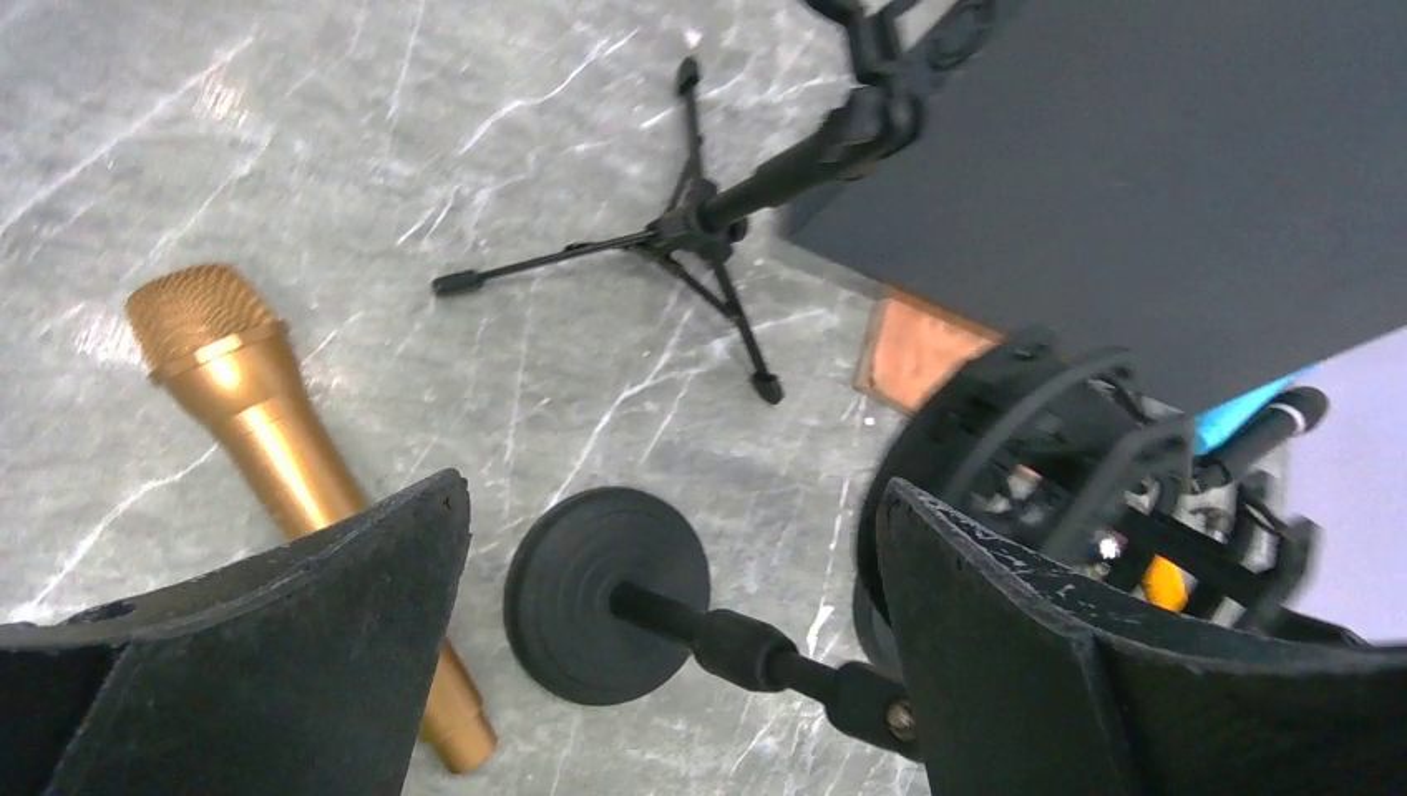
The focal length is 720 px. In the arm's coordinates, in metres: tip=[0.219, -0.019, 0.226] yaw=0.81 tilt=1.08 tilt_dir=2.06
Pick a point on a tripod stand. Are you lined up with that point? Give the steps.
Tripod stand: pixel (866, 131)
Spot straight below the gripper: (452, 476)
Gap right in the picture ≈ 0.078 m
Gap up in the picture ≈ 0.107 m
Picture right, in the arm's axes = (cos(yaw), sin(yaw)) = (cos(0.81), sin(0.81)) = (0.689, 0.724)
Picture up, in the arm's axes = (-sin(yaw), cos(yaw)) = (-0.724, 0.689)
Move = gap right × picture right + gap up × picture up = 0.078 × (0.689, 0.724) + 0.107 × (-0.724, 0.689) = (-0.024, 0.130) m
Target = tip + move = (0.219, -0.019) + (-0.024, 0.130) = (0.195, 0.111) m
Length of the move = √((-0.024)² + 0.130²) = 0.132 m
Lined up (within 0.02 m)? 0.132 ≥ 0.02, so no
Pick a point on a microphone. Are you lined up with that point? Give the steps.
Microphone: pixel (208, 330)
Spot straight below the gripper: (452, 476)
Gap right in the picture ≈ -0.098 m
Gap up in the picture ≈ 0.052 m
Picture right, in the arm's axes = (cos(yaw), sin(yaw)) = (cos(0.81), sin(0.81)) = (0.689, 0.724)
Picture up, in the arm's axes = (-sin(yaw), cos(yaw)) = (-0.724, 0.689)
Move = gap right × picture right + gap up × picture up = -0.098 × (0.689, 0.724) + 0.052 × (-0.724, 0.689) = (-0.105, -0.035) m
Target = tip + move = (0.219, -0.019) + (-0.105, -0.035) = (0.114, -0.054) m
Length of the move = √((-0.105)² + (-0.035)²) = 0.111 m
Lined up (within 0.02 m)? 0.111 ≥ 0.02, so no
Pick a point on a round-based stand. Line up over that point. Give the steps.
Round-based stand: pixel (613, 538)
Spot straight below the gripper: (452, 476)
Gap right in the picture ≈ 0.077 m
Gap up in the picture ≈ -0.030 m
Picture right, in the arm's axes = (cos(yaw), sin(yaw)) = (cos(0.81), sin(0.81)) = (0.689, 0.724)
Picture up, in the arm's axes = (-sin(yaw), cos(yaw)) = (-0.724, 0.689)
Move = gap right × picture right + gap up × picture up = 0.077 × (0.689, 0.724) + (-0.030) × (-0.724, 0.689) = (0.075, 0.035) m
Target = tip + move = (0.219, -0.019) + (0.075, 0.035) = (0.294, 0.016) m
Length of the move = √(0.075² + 0.035²) = 0.083 m
Lined up to begin with (within 0.02 m)? 0.083 ≥ 0.02, so no
